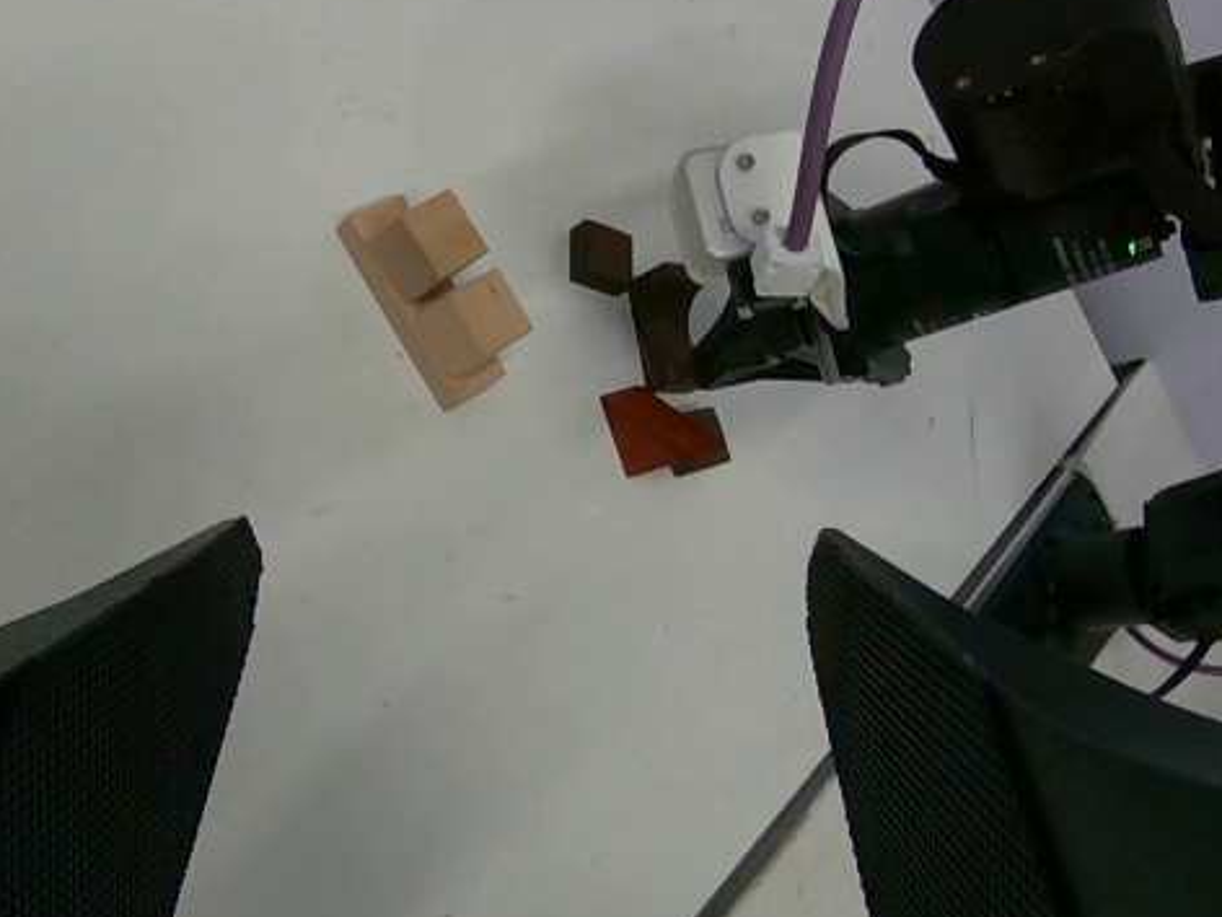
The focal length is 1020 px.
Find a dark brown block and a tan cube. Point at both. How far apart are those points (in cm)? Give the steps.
Dark brown block: at (601, 249), depth: about 49.6 cm
Tan cube: at (433, 242), depth: about 40.0 cm
Difference in the image plane: about 7.1 cm
Depth difference = 49.6 - 40.0 = 9.6 cm
Distance = sqrt(difference in the image plane^2 + depth difference^2) = sqrt(7.1^2 + 9.6^2) = 11.9 cm
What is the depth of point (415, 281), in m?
0.408
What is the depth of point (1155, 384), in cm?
85.8
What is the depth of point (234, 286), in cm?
39.3
